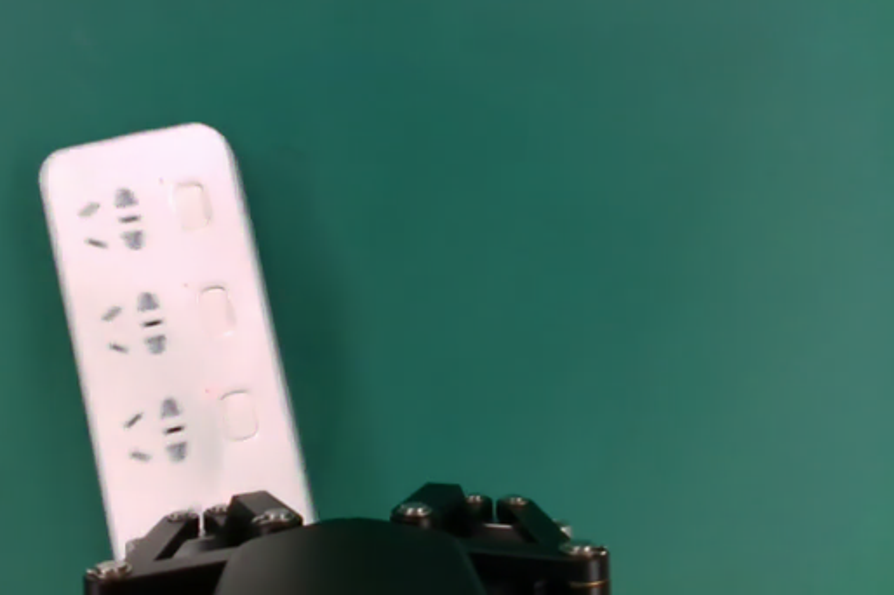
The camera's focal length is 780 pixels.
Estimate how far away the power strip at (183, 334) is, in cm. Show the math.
True size ≈ 7.7 cm
Edge pixels: (76, 356), (270, 317)
Size in pixels = sqrt((270 - 76)^2 + (356 - 317)^2) = 198 px
Depth = focal length * true size / size in pixels = 780 * 7.7 / 198 = 30.3 cm
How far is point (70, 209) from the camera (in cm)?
31.1
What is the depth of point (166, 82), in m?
0.346
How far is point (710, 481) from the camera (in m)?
0.330
